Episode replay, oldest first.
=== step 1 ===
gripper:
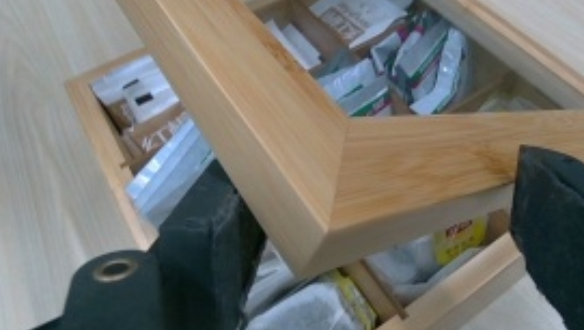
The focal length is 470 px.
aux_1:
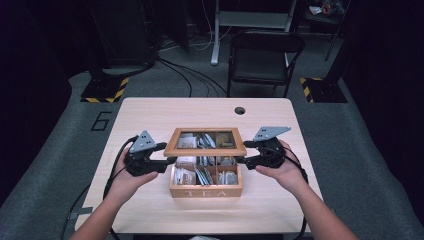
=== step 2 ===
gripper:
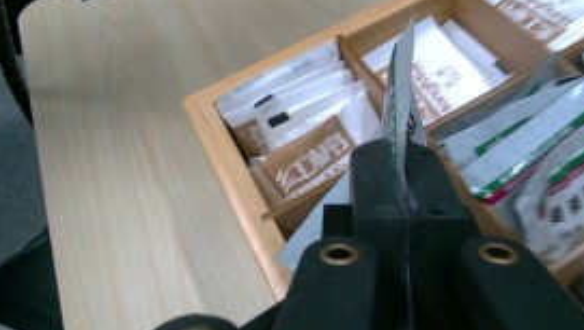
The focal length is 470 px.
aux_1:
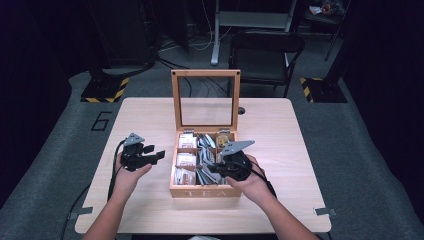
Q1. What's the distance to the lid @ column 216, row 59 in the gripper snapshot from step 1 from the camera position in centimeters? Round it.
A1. 9 centimetres

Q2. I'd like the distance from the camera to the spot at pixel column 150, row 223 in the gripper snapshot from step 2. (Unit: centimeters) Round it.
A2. 28 centimetres

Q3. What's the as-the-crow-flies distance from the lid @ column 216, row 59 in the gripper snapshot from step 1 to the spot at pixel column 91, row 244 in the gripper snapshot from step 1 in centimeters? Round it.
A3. 25 centimetres

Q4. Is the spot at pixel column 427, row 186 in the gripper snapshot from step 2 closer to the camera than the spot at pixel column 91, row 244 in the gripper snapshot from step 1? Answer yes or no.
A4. Yes

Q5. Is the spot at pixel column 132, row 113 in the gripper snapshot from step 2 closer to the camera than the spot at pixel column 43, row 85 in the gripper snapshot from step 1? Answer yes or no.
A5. Yes

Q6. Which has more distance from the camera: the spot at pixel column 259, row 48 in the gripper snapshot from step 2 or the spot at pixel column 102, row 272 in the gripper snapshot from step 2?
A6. The spot at pixel column 259, row 48 in the gripper snapshot from step 2

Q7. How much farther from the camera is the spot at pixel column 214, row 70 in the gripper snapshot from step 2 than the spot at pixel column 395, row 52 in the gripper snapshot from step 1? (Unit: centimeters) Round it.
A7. 7 centimetres

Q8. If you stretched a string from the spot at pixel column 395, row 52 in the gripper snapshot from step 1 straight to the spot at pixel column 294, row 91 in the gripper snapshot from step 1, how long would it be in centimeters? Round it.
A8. 19 centimetres

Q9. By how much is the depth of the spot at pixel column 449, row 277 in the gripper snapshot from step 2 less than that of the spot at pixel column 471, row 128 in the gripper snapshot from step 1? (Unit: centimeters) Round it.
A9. 5 centimetres

